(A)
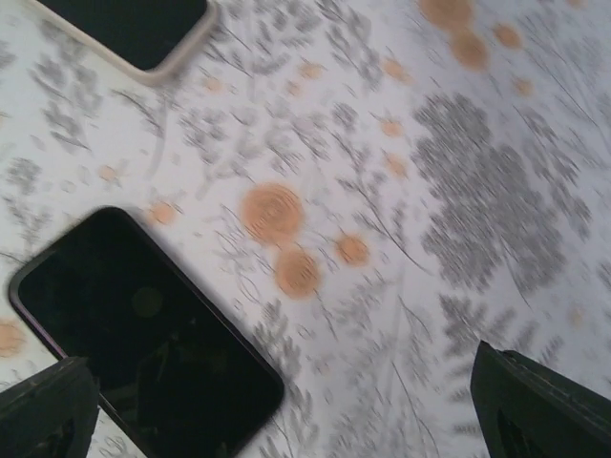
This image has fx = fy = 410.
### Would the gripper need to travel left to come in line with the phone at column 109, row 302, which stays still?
yes

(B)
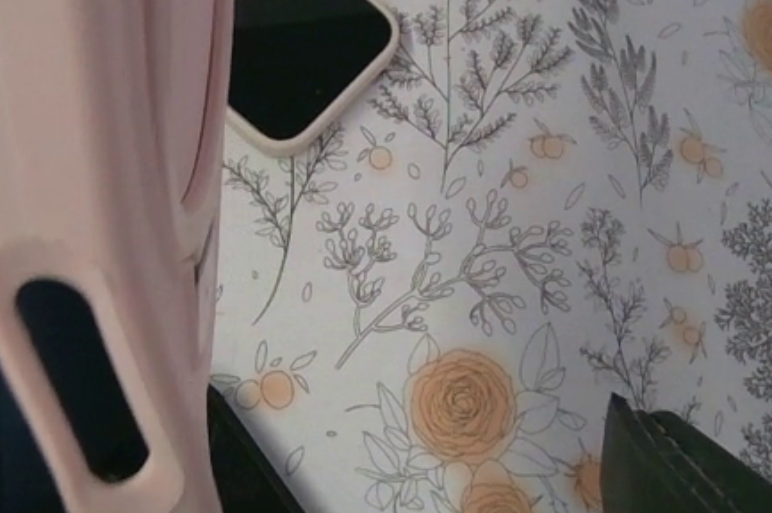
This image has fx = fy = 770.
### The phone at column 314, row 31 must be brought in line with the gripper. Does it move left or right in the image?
right

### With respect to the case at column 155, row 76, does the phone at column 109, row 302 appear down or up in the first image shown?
down

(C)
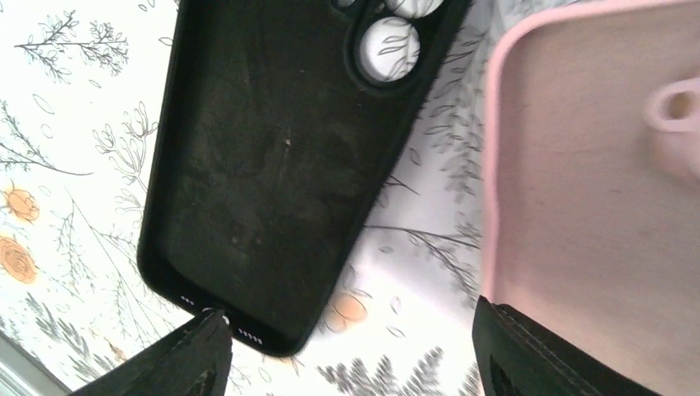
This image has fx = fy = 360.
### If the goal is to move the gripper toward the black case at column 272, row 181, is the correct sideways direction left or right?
left

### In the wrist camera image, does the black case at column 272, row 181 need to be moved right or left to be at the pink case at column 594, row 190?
right

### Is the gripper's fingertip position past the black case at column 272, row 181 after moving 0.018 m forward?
no

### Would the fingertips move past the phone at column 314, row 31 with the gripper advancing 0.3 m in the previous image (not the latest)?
yes

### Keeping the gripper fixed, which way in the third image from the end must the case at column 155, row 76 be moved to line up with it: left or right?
right

